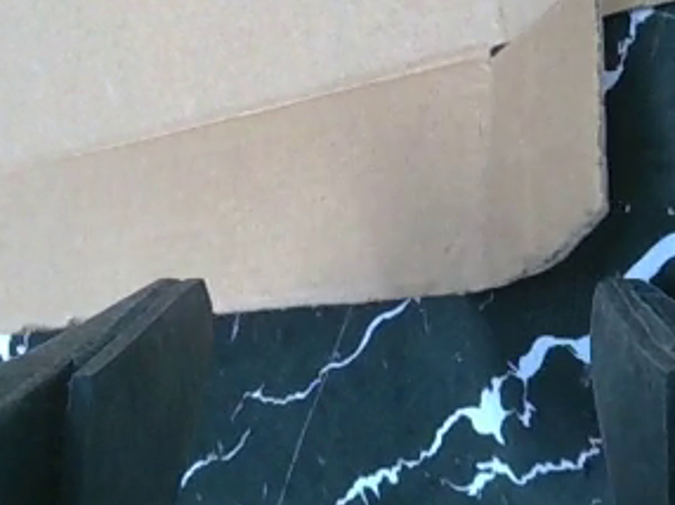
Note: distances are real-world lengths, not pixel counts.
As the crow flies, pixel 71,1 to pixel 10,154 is 52 millimeters.
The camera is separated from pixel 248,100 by 212 millimeters.
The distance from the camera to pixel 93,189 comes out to 247 millimeters.
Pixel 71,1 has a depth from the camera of 245 millimeters.
